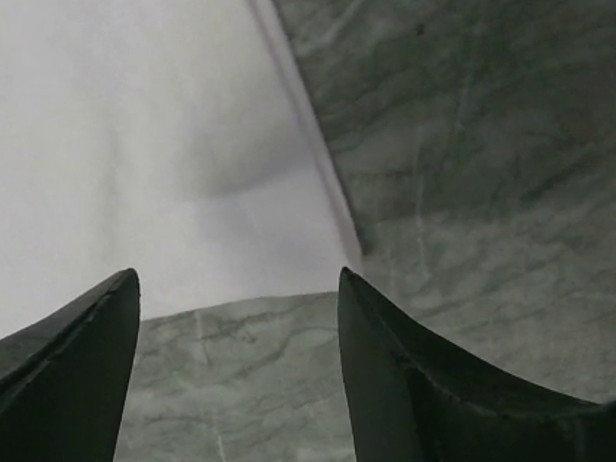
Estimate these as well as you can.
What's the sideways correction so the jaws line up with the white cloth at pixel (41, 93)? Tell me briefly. 0.056 metres left or so.
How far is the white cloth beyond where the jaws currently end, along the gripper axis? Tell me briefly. The white cloth: 0.049 metres.
